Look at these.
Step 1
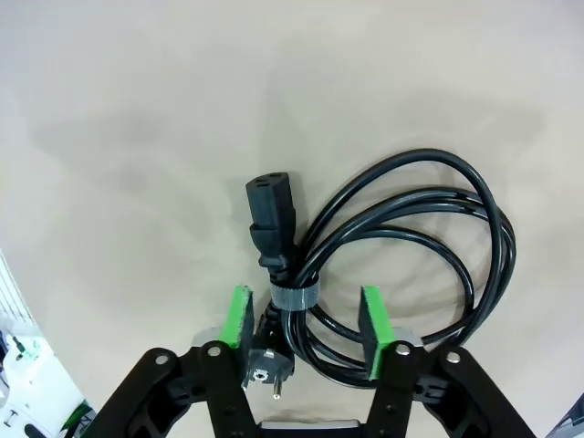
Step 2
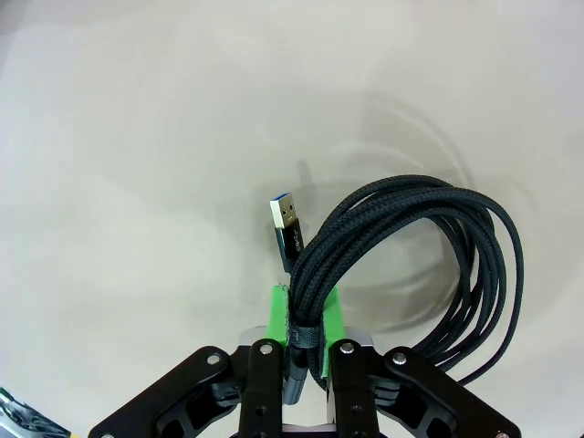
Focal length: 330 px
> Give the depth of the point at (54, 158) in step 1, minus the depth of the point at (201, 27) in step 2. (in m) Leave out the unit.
0.023
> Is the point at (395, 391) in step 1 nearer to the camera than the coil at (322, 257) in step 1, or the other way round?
point at (395, 391) in step 1
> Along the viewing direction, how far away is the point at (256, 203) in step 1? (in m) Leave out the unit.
0.140
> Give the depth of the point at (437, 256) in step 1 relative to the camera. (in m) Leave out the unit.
0.173
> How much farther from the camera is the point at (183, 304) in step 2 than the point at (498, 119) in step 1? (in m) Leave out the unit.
0.055
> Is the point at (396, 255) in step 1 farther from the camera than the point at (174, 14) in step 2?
Yes
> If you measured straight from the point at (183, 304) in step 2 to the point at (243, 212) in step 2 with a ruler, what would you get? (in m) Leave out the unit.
0.071
